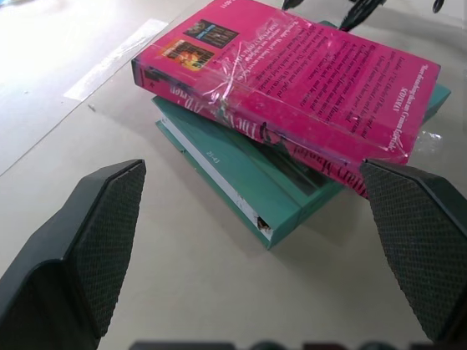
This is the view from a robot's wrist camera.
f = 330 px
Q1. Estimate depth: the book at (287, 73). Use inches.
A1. It's 10.8 in away.

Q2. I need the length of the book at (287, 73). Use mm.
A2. I'd put the book at (287, 73) at 230 mm.

